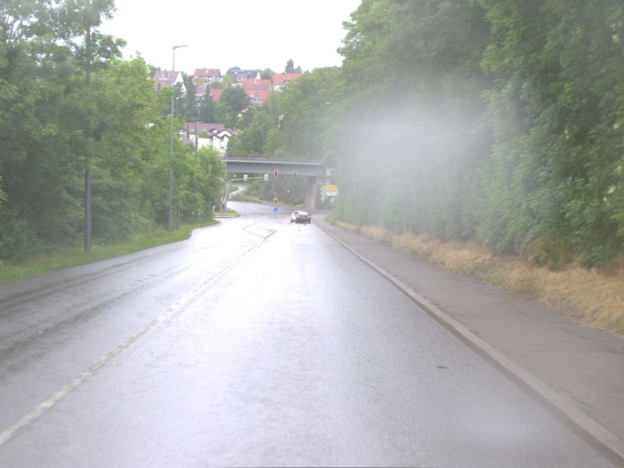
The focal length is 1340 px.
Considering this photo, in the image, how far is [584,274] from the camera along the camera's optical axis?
2304cm

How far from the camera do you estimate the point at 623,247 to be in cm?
2186

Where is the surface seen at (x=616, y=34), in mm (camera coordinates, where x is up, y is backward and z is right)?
(3128, -21122, 4816)

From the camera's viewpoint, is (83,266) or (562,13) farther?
(83,266)

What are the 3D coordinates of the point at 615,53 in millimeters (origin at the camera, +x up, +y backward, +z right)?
(2922, -21746, 4948)

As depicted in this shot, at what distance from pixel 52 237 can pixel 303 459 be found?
33.1m

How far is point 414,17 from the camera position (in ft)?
132

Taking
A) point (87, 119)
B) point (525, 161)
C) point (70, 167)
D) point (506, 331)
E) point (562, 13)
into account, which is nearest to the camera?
point (506, 331)

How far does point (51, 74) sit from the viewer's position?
121 ft

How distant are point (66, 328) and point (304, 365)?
4666mm

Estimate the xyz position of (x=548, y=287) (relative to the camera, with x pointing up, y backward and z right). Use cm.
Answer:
(-96, -2412, 426)

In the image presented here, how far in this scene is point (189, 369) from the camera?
12810mm

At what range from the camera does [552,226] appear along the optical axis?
92.3 feet

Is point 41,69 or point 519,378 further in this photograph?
point 41,69

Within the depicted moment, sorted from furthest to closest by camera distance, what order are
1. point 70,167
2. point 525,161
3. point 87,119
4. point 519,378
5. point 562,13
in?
point 70,167 > point 87,119 > point 525,161 > point 562,13 > point 519,378

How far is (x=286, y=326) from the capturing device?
17817mm

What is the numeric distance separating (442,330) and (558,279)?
27.0 ft

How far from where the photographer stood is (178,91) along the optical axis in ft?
220

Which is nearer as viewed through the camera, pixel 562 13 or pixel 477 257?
pixel 562 13

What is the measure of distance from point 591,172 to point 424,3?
12919mm

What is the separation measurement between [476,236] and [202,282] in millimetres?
16779

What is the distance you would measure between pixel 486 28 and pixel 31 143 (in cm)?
1246

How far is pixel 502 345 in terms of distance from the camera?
14316mm
